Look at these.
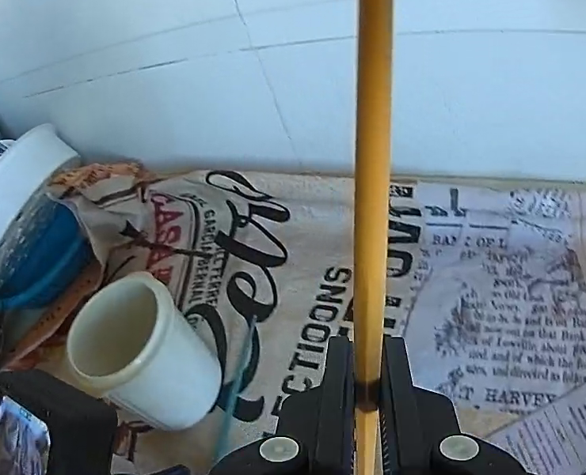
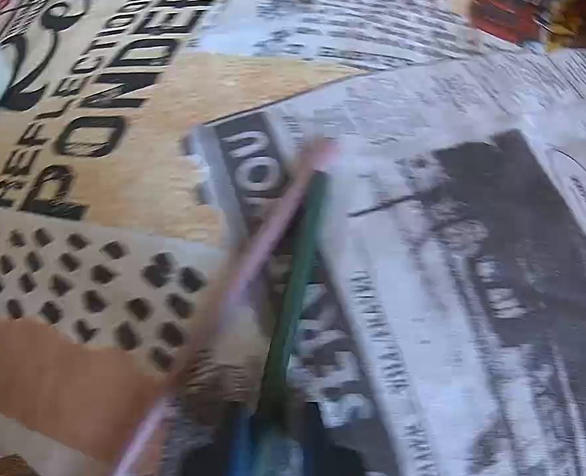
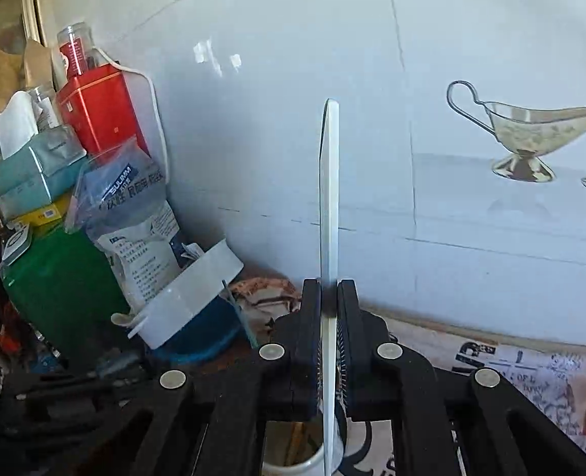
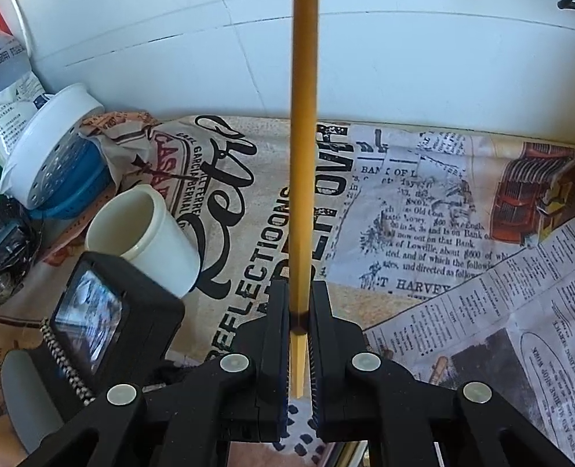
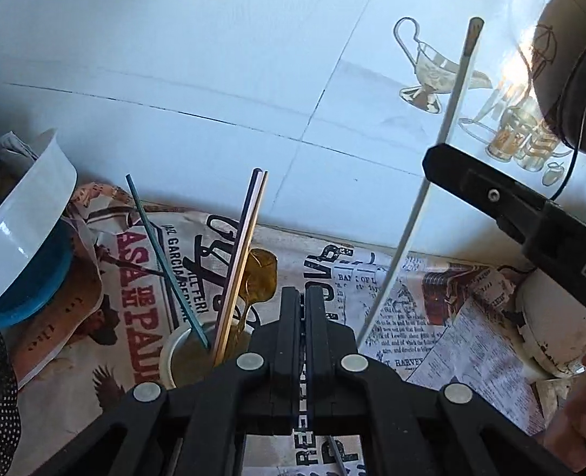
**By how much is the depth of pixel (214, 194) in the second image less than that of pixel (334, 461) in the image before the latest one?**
7.2 cm

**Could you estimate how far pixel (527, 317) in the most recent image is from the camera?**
49.3 cm

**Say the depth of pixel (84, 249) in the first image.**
47.4 cm

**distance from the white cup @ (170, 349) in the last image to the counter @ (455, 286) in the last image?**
49.4 cm

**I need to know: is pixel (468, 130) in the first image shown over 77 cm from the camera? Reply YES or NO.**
NO

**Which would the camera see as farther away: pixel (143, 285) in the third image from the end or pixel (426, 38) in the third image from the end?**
Pixel (143, 285) in the third image from the end

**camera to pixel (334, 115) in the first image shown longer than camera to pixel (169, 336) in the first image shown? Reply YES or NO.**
YES

